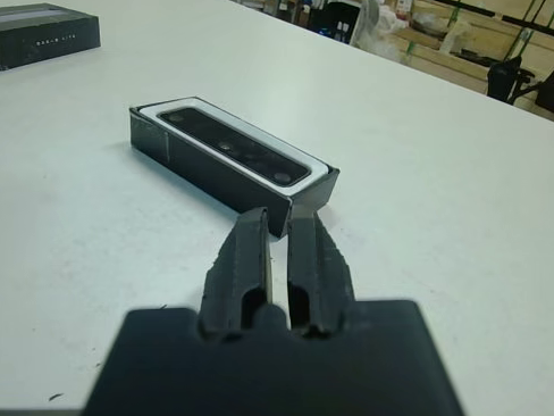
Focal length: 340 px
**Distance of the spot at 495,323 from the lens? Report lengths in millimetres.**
141

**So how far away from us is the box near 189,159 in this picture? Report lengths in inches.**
6.7

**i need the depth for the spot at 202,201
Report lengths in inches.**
6.5

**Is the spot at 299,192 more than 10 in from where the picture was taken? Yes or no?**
no

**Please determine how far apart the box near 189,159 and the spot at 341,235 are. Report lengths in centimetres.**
8.5

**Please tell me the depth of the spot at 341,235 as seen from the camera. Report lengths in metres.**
0.167

